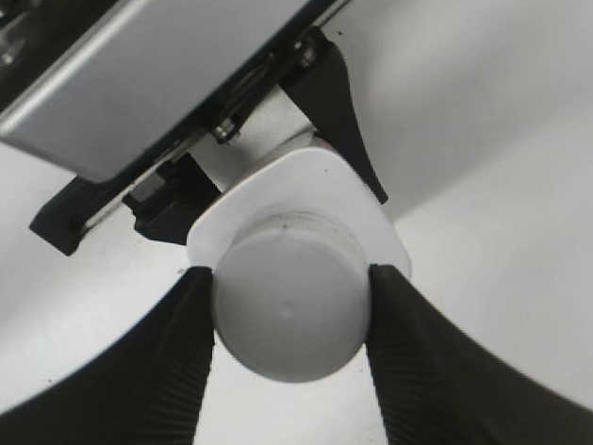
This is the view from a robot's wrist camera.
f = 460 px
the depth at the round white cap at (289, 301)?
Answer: About 10.7 centimetres.
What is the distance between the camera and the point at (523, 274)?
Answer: About 22.1 centimetres.
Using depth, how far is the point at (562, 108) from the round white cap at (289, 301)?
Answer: About 16.5 centimetres.
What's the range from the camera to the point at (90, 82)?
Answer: About 7.5 centimetres.
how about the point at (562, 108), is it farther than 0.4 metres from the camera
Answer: No.
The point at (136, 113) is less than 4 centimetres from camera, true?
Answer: No.
